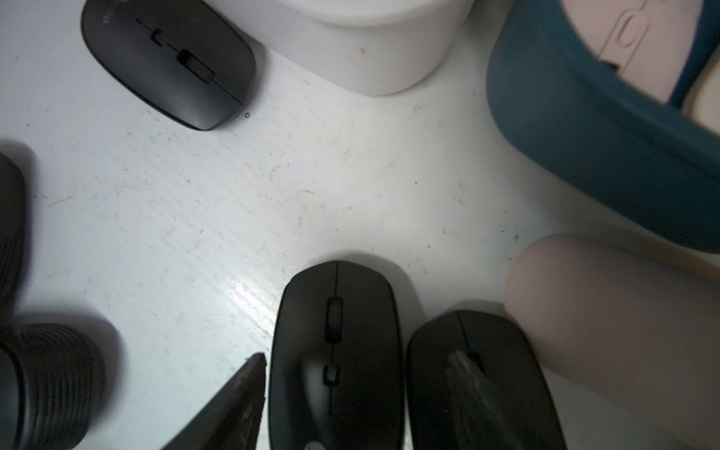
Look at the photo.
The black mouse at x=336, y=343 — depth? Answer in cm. 10.2
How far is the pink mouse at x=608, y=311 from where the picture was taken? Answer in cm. 9.2
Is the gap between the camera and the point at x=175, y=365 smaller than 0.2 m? Yes
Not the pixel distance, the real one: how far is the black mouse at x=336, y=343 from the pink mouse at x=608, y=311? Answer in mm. 102
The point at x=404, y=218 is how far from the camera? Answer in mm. 131
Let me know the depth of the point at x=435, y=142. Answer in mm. 133
